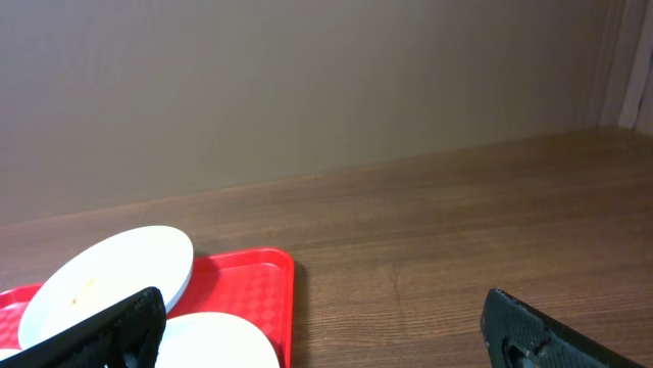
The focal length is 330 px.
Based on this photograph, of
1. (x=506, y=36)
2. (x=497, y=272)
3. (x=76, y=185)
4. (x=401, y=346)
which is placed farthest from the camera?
(x=76, y=185)

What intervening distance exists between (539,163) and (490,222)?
19.9 centimetres

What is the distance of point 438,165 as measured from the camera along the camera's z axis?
0.583m

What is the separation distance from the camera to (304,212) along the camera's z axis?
512mm

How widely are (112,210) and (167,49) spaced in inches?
12.93

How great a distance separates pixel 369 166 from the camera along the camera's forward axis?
24.56 inches

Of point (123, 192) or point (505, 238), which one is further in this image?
point (123, 192)

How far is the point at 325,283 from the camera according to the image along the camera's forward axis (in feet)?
1.192

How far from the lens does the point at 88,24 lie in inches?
20.01

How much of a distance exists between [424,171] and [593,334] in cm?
34.1

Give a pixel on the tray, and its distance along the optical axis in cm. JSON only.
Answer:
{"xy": [250, 281], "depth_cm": 38.3}

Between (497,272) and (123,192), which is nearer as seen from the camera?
(497,272)

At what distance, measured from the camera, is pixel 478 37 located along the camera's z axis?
0.542 metres

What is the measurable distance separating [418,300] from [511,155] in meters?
0.376

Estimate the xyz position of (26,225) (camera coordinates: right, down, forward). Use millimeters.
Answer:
(-581, 83, 640)

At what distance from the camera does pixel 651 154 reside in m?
0.500

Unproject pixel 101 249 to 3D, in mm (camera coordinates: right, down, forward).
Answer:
(-289, 87, 427)

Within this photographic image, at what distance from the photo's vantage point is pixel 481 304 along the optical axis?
0.306 metres
